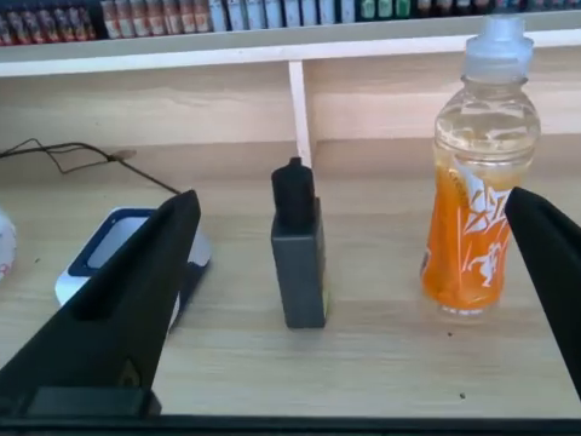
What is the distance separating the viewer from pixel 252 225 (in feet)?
1.572

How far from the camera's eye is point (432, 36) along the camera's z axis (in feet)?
1.476

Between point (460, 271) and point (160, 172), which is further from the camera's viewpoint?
point (160, 172)

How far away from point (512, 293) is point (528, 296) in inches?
0.51

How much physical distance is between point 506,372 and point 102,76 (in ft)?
2.252

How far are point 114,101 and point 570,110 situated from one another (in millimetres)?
716

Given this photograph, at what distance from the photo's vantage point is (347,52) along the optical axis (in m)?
0.477

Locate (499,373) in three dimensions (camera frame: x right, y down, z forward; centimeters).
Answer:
(15.5, 11.6, 27.9)

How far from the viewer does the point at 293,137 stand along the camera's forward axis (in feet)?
2.169

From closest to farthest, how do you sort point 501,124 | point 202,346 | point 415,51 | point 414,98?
point 501,124
point 202,346
point 415,51
point 414,98

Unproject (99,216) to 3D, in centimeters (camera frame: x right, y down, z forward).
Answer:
(-24.8, -0.2, 54.1)

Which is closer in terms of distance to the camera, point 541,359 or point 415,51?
point 541,359

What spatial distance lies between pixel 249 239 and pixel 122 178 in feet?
0.916

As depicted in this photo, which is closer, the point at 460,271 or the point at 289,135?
the point at 460,271

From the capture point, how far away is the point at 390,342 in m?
0.317

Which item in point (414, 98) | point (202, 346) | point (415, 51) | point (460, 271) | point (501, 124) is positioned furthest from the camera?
point (414, 98)

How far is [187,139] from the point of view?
0.703m

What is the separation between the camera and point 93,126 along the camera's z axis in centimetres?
72.3

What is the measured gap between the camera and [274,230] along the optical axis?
0.286 meters

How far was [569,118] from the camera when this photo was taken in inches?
21.55

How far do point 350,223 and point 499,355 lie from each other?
0.703 feet

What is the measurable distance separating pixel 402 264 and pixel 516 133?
0.656 ft

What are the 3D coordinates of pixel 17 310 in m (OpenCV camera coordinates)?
(-0.267, 0.091, 0.412)
